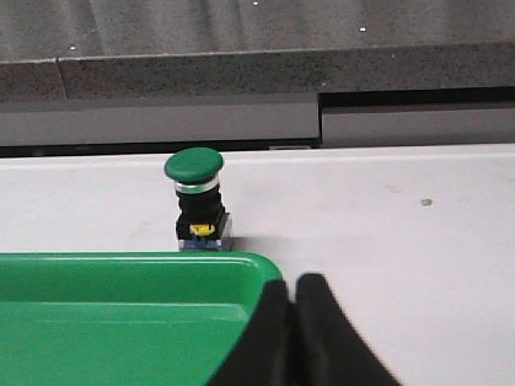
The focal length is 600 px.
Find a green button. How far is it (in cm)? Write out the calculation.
Location: (196, 165)
Edges: (165, 165), (221, 165)
Apparent size = 221 - 165 = 56 px
Real size ≈ 3.6 cm
Depth = focal length · real size / apparent size = 600 · 3.6 / 56 = 38.6 cm
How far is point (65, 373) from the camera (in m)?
0.340
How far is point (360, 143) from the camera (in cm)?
55.8
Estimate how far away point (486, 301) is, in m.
0.368
